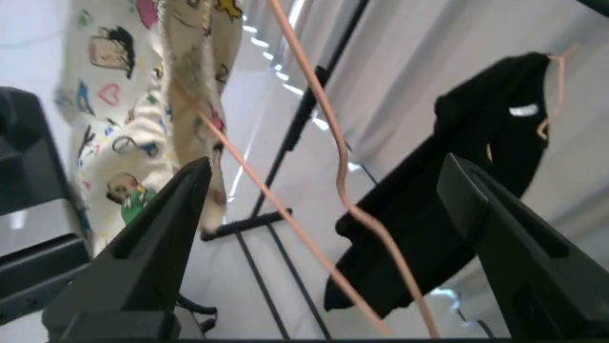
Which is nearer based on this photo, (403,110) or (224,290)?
(224,290)

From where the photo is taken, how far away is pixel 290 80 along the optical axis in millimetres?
1986

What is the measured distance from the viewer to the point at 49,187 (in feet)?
1.222

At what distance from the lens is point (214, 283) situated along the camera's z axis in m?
1.088

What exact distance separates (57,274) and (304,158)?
4.458ft

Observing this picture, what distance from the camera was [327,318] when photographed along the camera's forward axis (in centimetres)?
116.2

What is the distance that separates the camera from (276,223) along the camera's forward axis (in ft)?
4.409

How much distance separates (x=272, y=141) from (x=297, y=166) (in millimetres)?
195

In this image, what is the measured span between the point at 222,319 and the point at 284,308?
0.733 ft

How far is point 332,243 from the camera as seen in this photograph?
4.505 feet

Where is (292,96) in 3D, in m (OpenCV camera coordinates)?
(-0.063, -0.477, 1.949)

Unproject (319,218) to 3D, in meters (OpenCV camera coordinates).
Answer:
(0.077, 0.214, 1.435)

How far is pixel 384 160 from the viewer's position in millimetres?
1677

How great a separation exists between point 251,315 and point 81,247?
82.9 cm

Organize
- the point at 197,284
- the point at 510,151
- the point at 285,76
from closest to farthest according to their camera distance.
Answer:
the point at 510,151 → the point at 197,284 → the point at 285,76

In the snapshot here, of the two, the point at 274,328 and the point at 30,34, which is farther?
the point at 30,34

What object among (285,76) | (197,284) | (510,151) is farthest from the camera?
(285,76)

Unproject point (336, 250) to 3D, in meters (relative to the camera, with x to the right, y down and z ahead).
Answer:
(0.148, 0.341, 1.359)

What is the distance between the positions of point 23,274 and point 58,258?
3.2 cm

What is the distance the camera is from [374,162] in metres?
1.747

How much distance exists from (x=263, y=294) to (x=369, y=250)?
0.539 meters

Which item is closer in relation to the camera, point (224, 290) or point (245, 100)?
point (224, 290)

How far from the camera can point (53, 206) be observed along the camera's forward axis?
0.356 m
